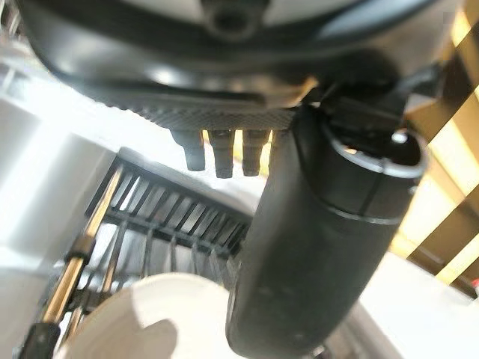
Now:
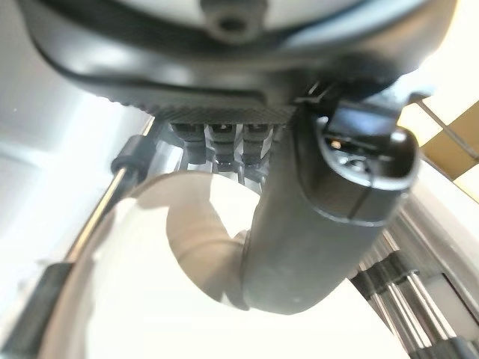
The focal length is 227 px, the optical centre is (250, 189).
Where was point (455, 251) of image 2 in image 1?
hidden
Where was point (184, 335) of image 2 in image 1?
out of view
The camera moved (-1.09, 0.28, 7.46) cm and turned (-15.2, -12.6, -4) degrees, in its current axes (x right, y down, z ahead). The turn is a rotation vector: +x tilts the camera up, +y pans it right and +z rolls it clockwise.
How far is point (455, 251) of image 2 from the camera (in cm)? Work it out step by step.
Same point in image 1: hidden, so can't triangulate
Estimated depth: about 18.2 cm
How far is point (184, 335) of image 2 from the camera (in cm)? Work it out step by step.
Same point in image 1: out of view, so can't triangulate
Estimated depth: about 9.0 cm
